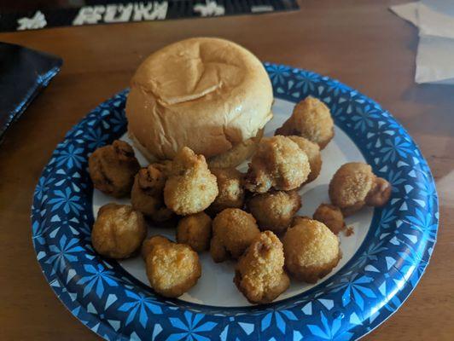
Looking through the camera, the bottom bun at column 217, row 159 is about 43.7 cm away.
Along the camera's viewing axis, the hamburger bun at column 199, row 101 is 42.5 cm out.
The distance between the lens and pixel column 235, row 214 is 39.0 cm.
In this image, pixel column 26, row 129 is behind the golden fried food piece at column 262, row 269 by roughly 13.6 cm.
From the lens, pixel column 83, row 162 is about 44.7 cm away.
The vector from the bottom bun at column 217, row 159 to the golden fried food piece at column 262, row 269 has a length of 10.3 cm.
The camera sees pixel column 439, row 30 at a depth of 58.3 cm.
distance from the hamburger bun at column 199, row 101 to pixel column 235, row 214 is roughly 8.6 cm
